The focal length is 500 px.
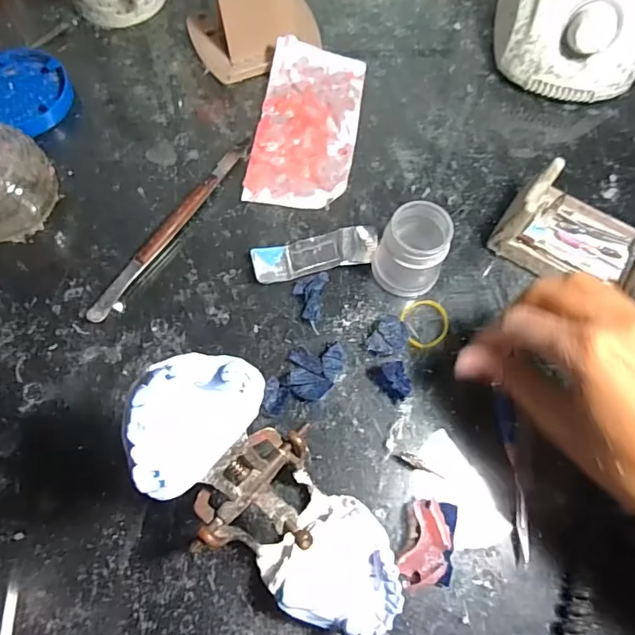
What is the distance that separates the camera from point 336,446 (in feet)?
0.974

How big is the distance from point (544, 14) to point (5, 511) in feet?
1.564

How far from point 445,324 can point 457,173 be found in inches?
4.78

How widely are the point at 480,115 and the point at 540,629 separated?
0.346m

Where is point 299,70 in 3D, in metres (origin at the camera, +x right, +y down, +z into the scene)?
(-0.015, -0.195, 0.392)

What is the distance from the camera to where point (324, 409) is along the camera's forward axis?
0.305 meters

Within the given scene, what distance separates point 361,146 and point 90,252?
0.213m

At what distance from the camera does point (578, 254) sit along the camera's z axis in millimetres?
339

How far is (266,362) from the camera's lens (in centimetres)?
31.3

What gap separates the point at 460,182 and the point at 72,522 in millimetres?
338

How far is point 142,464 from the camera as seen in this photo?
0.577 feet

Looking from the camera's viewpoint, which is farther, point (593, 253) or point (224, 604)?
point (593, 253)

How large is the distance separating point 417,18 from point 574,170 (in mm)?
190

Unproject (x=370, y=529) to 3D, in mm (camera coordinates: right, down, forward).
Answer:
(27, 111, 262)

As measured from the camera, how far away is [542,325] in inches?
9.22

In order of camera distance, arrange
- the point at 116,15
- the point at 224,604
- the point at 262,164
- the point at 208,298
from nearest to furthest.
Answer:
1. the point at 224,604
2. the point at 208,298
3. the point at 262,164
4. the point at 116,15

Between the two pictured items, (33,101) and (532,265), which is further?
(33,101)

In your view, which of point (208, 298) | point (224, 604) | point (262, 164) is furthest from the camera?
point (262, 164)

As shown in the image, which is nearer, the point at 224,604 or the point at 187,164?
the point at 224,604

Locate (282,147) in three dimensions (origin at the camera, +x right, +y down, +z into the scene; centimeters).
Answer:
(-2.7, -12.8, 37.4)

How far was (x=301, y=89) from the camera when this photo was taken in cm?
39.3

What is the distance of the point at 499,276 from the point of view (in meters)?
0.343

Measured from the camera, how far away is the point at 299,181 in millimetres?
362
